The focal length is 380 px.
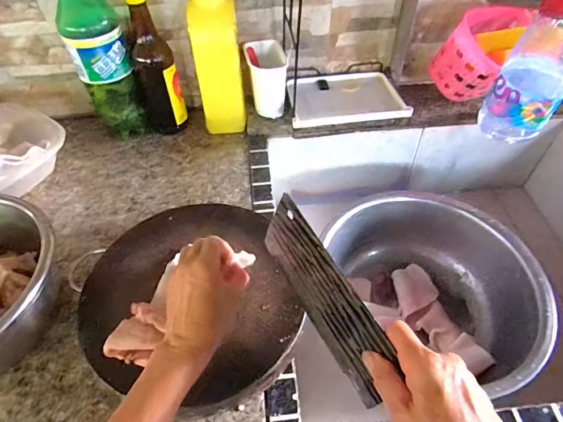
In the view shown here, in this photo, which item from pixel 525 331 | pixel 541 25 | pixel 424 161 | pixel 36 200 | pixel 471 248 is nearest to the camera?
pixel 541 25

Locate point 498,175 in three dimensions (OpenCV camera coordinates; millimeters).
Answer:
(457, -75, 806)

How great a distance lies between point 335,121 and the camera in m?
0.62

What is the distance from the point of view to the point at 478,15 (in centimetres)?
55.1

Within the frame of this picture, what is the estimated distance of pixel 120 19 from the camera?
596 mm

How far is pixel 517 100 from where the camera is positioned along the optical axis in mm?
409

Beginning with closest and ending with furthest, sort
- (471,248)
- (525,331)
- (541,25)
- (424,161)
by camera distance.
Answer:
(541,25), (525,331), (471,248), (424,161)

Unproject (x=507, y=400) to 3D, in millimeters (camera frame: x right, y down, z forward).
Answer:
(269, 226, 456)

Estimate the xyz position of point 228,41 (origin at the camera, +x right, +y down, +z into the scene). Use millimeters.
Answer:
(-81, -259, 584)

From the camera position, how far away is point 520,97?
1.329 feet

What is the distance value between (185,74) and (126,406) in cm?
55.3

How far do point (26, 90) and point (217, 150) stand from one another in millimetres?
348

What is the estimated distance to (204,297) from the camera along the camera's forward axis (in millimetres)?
362

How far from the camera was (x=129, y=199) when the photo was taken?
590mm

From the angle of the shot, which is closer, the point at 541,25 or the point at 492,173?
the point at 541,25

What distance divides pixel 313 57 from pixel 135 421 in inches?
23.89

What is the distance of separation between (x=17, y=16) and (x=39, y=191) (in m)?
0.26

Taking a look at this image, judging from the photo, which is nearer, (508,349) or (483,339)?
(508,349)

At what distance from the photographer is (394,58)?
2.215ft

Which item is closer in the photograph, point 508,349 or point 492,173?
point 508,349

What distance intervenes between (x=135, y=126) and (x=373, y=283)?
50.9 centimetres

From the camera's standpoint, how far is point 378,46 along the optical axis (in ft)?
2.22

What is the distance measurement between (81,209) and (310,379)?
1.397 feet
